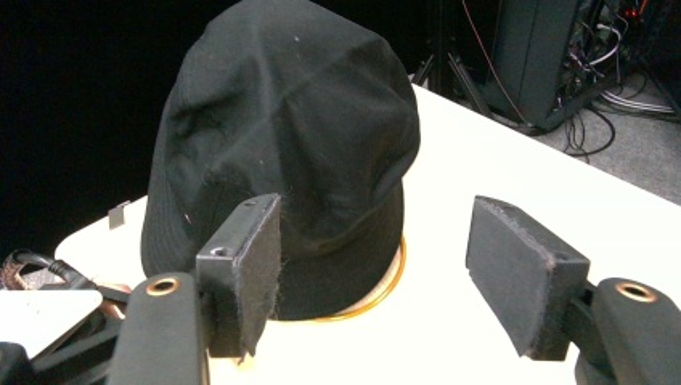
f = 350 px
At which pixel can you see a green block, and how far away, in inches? no green block in view
Estimate the camera's range to the hat at (288,145). Use inches. A rough figure will do. Number only. 7
Distance between the surface at (291,164) and the surface at (101,230) please
Use inches. A rough figure will do. Number only. 18
